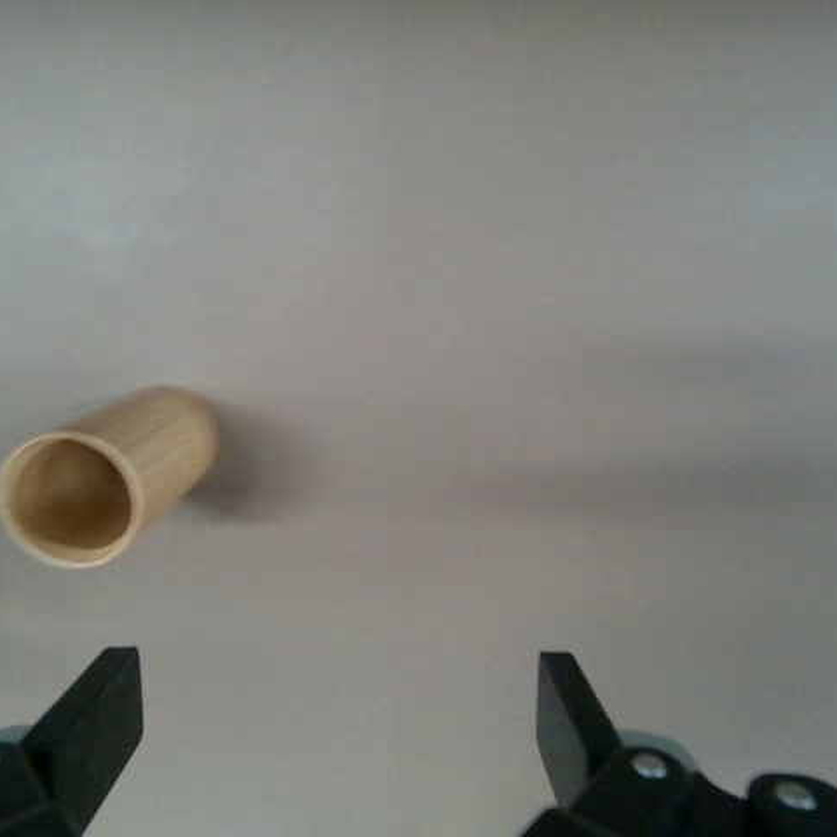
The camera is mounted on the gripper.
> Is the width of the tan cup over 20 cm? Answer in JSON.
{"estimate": false}
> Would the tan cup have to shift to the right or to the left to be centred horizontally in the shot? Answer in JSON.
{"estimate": "right"}
